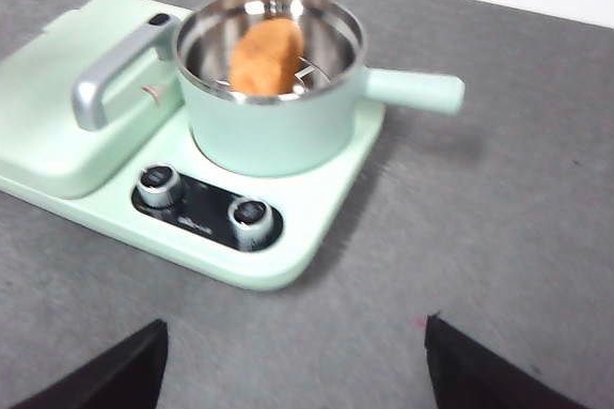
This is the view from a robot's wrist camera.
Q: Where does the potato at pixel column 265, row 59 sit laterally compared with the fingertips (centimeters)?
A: Left 2.4 centimeters
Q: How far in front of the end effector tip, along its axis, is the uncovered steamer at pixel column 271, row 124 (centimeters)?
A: 26.2 centimeters
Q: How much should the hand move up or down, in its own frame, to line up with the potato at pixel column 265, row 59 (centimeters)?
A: Up 5.1 centimeters
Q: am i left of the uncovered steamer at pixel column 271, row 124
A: No
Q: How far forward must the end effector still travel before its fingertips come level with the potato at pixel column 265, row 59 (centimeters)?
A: 30.1 centimeters
